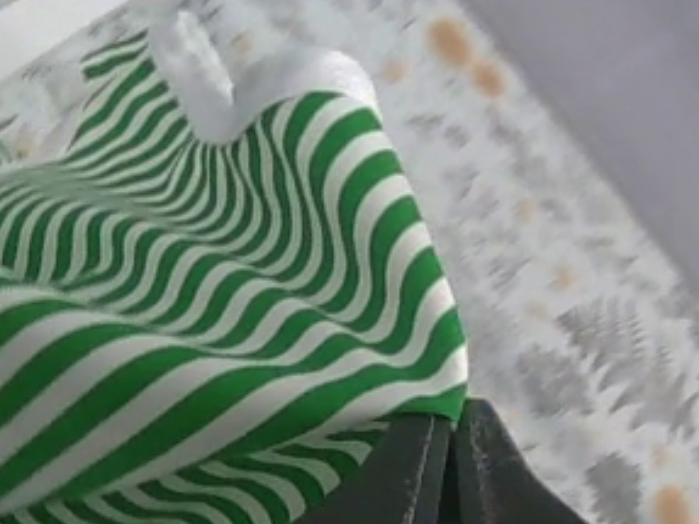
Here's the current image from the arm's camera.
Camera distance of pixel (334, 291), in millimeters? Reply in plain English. Pixel (334, 291) is at a depth of 167 millimeters.
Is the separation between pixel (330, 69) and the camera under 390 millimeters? yes
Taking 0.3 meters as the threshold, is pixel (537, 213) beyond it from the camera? yes
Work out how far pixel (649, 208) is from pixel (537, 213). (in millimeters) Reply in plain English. Pixel (537, 213) lies at a distance from pixel (649, 208) of about 143 millimeters.
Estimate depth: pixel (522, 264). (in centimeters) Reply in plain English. The distance between the lens and pixel (522, 264) is 68.3 centimeters.
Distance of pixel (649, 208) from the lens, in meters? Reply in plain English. In this image, the depth of pixel (649, 208) is roughly 0.795 meters.
